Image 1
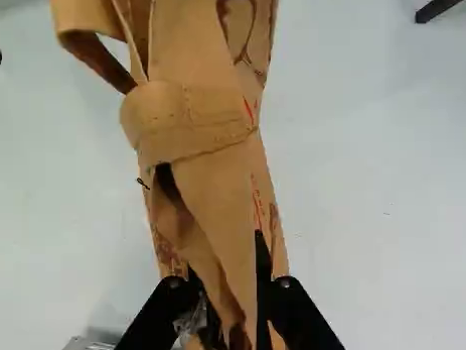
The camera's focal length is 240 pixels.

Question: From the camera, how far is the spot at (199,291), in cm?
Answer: ~12.2 centimetres.

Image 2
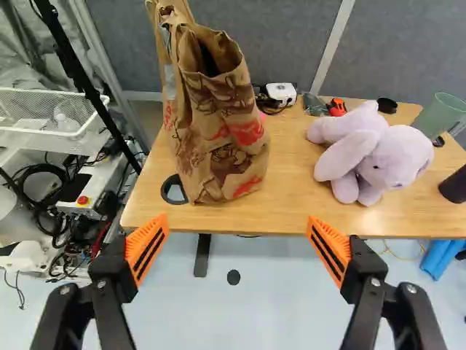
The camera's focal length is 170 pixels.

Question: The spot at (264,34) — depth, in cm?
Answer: ~61.2 centimetres.

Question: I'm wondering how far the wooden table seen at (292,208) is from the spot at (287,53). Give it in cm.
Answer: ~60.6 centimetres.

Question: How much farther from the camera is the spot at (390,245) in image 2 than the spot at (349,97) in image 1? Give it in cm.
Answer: 30.2 centimetres.

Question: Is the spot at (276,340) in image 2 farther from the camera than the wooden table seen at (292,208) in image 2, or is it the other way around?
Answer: The spot at (276,340) in image 2.

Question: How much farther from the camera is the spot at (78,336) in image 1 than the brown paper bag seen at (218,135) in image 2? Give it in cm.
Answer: 38.9 centimetres.

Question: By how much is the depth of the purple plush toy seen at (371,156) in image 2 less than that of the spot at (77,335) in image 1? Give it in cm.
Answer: 33.7 centimetres.

